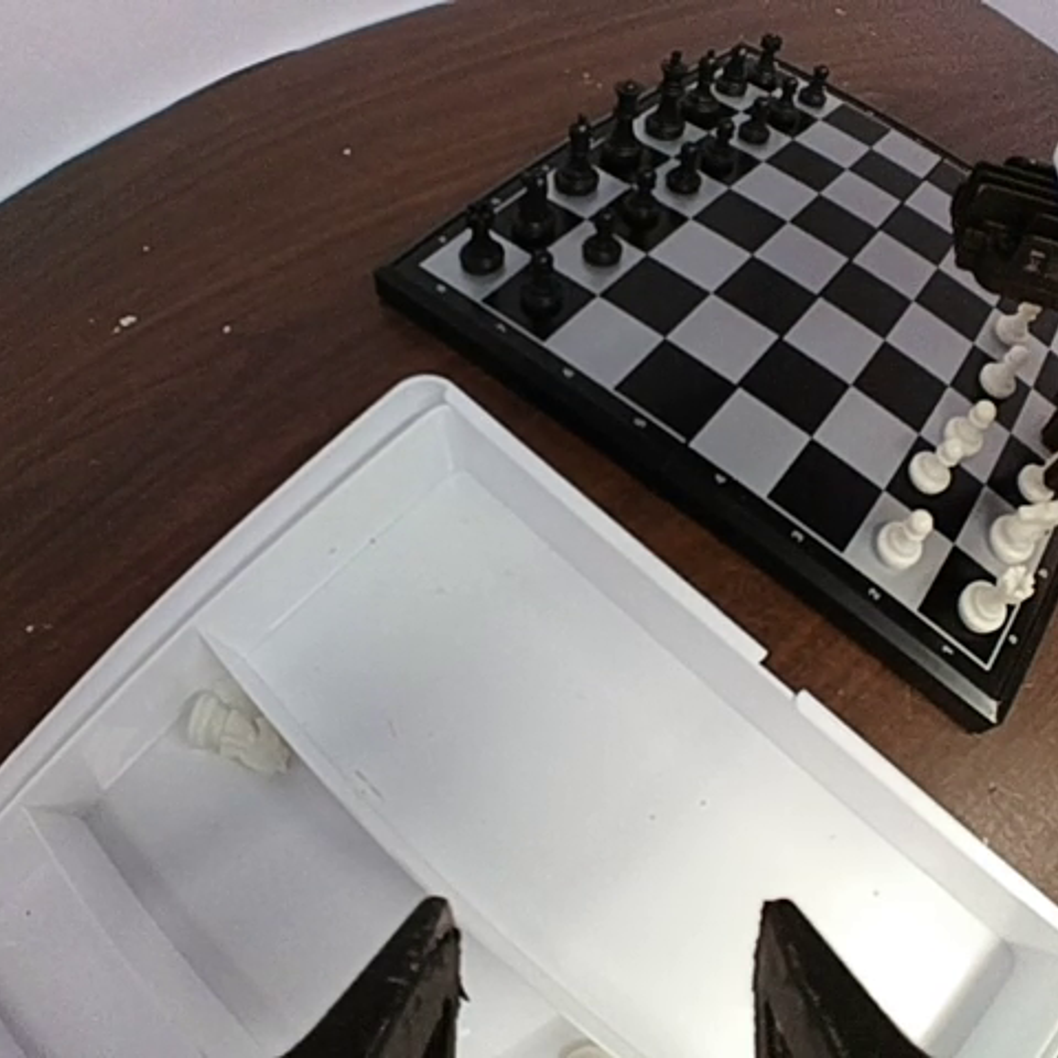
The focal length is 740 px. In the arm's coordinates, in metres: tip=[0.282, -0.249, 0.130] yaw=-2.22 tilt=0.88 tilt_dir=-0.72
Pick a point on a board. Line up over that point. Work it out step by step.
Board: pixel (785, 340)
Going straight down, the gripper lands at: (577, 909)
Error right in the image: about 0.075 m
Error up in the image: about 0.196 m
Image right, in the arm's axes = (cos(yaw), sin(yaw)) = (cos(-2.22), sin(-2.22)) = (-0.605, -0.797)
Image up, in the arm's axes = (-sin(yaw), cos(yaw)) = (0.797, -0.605)
Move = error right * image right + error up * image up = 0.075 * (-0.605, -0.797) + 0.196 * (0.797, -0.605) = (0.111, -0.178) m
Goal = tip + move = (0.282, -0.249) + (0.111, -0.178) = (0.393, -0.427) m
Distance to move = sqrt(0.111^2 + (-0.178)^2) = 0.210 m
Lined up before the move (within 0.02 m)? 0.210 >= 0.02, so no
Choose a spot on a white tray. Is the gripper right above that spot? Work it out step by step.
White tray: pixel (534, 737)
Going straight down, the gripper lands at: (577, 909)
Error right in the image: about -0.014 m
Error up in the image: about 0.051 m
Image right, in the arm's axes = (cos(yaw), sin(yaw)) = (cos(-2.22), sin(-2.22)) = (-0.605, -0.797)
Image up, in the arm's axes = (-sin(yaw), cos(yaw)) = (0.797, -0.605)
Move = error right * image right + error up * image up = -0.014 * (-0.605, -0.797) + 0.051 * (0.797, -0.605) = (0.049, -0.020) m
Goal = tip + move = (0.282, -0.249) + (0.049, -0.020) = (0.331, -0.269) m
Distance to move = sqrt(0.049^2 + (-0.020)^2) = 0.053 m
Lined up (within 0.02 m)? 0.053 >= 0.02, so no
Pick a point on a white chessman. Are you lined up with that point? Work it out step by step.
White chessman: pixel (986, 600)
Going straight down, the gripper lands at: (577, 909)
Error right in the image: about 0.132 m
Error up in the image: about 0.090 m
Image right, in the arm's axes = (cos(yaw), sin(yaw)) = (cos(-2.22), sin(-2.22)) = (-0.605, -0.797)
Image up, in the arm's axes = (-sin(yaw), cos(yaw)) = (0.797, -0.605)
Move = error right * image right + error up * image up = 0.132 * (-0.605, -0.797) + 0.090 * (0.797, -0.605) = (-0.008, -0.160) m
Goal = tip + move = (0.282, -0.249) + (-0.008, -0.160) = (0.274, -0.409) m
Distance to move = sqrt((-0.008)^2 + (-0.160)^2) = 0.160 m
Lined up (within 0.02 m)? 0.160 >= 0.02, so no
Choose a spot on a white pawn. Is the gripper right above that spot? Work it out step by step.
White pawn: pixel (902, 538)
Going straight down, the gripper lands at: (577, 909)
Error right in the image: about 0.103 m
Error up in the image: about 0.111 m
Image right, in the arm's axes = (cos(yaw), sin(yaw)) = (cos(-2.22), sin(-2.22)) = (-0.605, -0.797)
Image up, in the arm's axes = (-sin(yaw), cos(yaw)) = (0.797, -0.605)
Move = error right * image right + error up * image up = 0.103 * (-0.605, -0.797) + 0.111 * (0.797, -0.605) = (0.026, -0.149) m
Goal = tip + move = (0.282, -0.249) + (0.026, -0.149) = (0.308, -0.398) m
Distance to move = sqrt(0.026^2 + (-0.149)^2) = 0.151 m
Lined up (within 0.02 m)? 0.151 >= 0.02, so no
